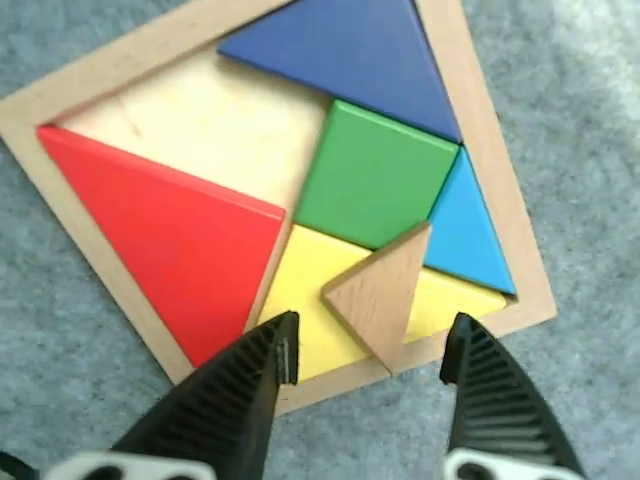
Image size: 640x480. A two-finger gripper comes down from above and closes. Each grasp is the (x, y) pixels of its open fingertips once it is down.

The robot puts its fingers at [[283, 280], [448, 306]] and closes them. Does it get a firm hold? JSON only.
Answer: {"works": true}

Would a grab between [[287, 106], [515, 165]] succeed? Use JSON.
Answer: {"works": false, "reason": "misses"}

